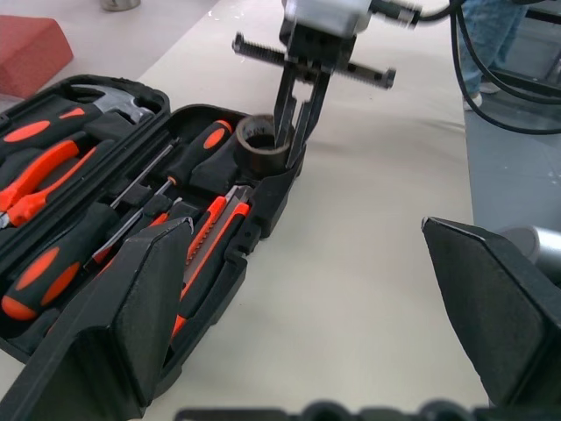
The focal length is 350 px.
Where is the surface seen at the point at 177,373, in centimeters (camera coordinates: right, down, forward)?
(-5.7, 9.0, 18.8)

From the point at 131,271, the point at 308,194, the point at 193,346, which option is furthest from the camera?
the point at 308,194

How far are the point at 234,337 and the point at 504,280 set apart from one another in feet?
0.577

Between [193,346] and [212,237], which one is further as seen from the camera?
[212,237]

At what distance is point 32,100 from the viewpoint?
327 millimetres

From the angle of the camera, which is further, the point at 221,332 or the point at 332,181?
the point at 332,181

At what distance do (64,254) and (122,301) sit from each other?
7.57 inches

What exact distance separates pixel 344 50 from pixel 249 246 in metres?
0.145

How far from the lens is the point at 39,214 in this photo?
23.7 cm

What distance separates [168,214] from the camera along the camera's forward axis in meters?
0.250

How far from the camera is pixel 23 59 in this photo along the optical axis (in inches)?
14.71

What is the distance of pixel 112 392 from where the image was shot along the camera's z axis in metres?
0.063

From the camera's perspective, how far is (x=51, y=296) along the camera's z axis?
20.8 centimetres

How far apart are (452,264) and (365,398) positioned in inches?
5.55

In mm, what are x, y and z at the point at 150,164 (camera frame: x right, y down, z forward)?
(-106, -38, 279)

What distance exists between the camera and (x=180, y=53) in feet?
1.496

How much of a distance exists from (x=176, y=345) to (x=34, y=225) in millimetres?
134

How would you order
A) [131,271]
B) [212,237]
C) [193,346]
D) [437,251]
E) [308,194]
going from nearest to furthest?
1. [131,271]
2. [437,251]
3. [193,346]
4. [212,237]
5. [308,194]

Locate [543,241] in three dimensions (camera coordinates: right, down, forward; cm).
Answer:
(28.8, 3.4, 36.9)

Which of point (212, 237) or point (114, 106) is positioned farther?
point (114, 106)

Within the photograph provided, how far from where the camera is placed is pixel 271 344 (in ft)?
0.692

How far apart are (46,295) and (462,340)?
22.5 cm

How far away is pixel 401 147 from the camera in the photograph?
1.086 ft
